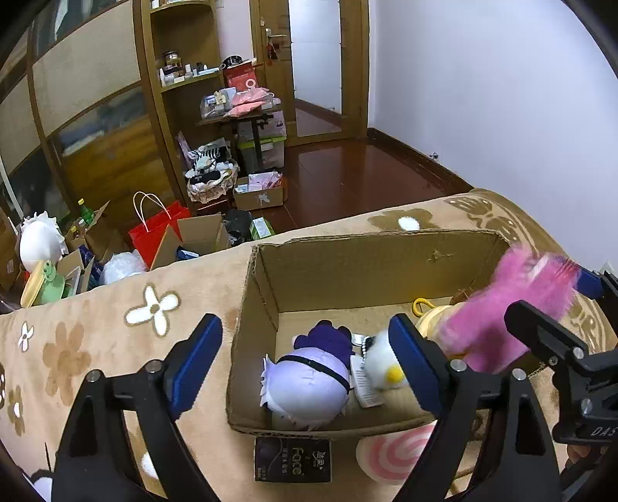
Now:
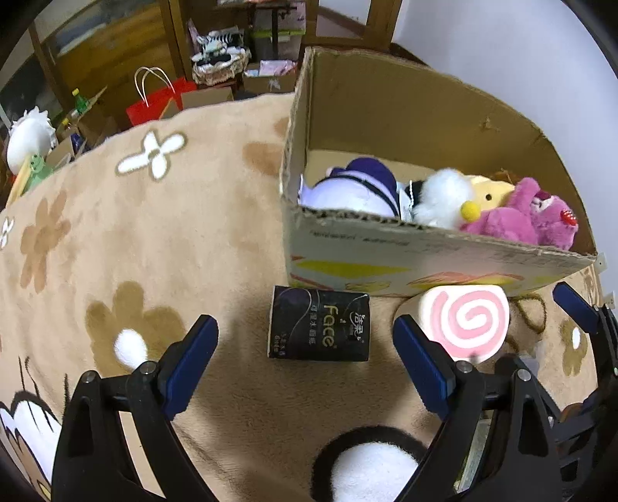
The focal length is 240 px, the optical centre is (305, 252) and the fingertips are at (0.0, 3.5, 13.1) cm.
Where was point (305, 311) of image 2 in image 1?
[277, 453]
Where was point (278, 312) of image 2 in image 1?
[258, 455]
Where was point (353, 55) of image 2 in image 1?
[294, 242]
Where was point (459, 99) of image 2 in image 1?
[401, 246]
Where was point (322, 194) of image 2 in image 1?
[277, 378]
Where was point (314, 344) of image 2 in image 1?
[286, 473]
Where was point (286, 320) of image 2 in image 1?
[263, 461]
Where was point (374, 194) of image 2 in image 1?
[319, 372]
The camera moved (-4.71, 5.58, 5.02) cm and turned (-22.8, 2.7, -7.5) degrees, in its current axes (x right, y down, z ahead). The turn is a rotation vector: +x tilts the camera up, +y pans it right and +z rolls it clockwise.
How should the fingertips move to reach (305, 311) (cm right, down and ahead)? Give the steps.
In image 1: (277, 453)
Lens distortion: too large to triangulate
Depth by eye ≈ 14.3 cm
Right of the camera = (x - centre x) · depth / focal length = (305 - 305) · 14.3 / 240 = 0.0 cm
Down from the camera = (y - centre y) · depth / focal length = (311 - 252) · 14.3 / 240 = 3.5 cm
Offset = (right, down, depth) - fingertips = (0.0, 3.5, 14.3) - (0.0, 3.5, 13.1) = (0.0, 0.0, 1.2) cm
Between the fingers? maybe
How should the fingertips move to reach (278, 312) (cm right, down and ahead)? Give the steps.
In image 1: (258, 455)
Lens distortion: too large to triangulate
Depth by eye ≈ 14.2 cm
Right of the camera ≈ -1.7 cm
Down from the camera ≈ 3.7 cm
Offset = (right, down, depth) - fingertips = (-1.7, 3.7, 14.2) - (0.0, 3.5, 13.1) = (-1.7, 0.2, 1.1) cm
Between the fingers? maybe
